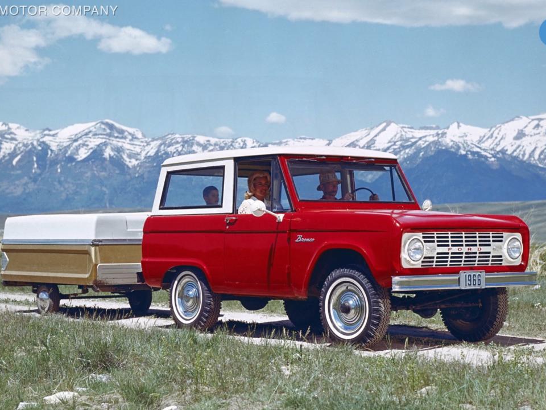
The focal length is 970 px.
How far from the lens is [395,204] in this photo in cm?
1167

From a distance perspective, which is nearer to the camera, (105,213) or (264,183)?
(264,183)

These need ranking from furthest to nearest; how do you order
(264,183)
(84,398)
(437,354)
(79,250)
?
(79,250)
(264,183)
(437,354)
(84,398)

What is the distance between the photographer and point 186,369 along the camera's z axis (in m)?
8.14

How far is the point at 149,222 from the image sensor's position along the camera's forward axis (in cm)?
1273

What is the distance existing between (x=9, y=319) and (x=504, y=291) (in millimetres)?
6158

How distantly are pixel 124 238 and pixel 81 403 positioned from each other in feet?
21.9

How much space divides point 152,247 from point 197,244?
99cm

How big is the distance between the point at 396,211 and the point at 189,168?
322 centimetres

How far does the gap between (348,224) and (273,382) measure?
2.65 m

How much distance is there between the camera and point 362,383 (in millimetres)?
7507

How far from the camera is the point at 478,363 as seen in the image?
8923 millimetres

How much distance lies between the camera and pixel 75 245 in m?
14.1

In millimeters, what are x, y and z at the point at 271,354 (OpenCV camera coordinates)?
(-13, 1385, 9000)

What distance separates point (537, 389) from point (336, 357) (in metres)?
2.06

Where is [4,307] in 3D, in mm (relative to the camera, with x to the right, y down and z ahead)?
(-4459, 1703, 16073)

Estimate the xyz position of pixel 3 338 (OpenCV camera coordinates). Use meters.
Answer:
(-2.99, 1.48, 10.74)

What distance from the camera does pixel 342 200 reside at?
11348 mm

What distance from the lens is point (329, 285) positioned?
1014cm

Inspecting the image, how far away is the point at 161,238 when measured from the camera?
12.5 metres

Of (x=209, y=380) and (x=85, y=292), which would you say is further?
(x=85, y=292)

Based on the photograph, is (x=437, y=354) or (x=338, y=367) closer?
(x=338, y=367)

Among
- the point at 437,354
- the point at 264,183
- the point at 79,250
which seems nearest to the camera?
the point at 437,354
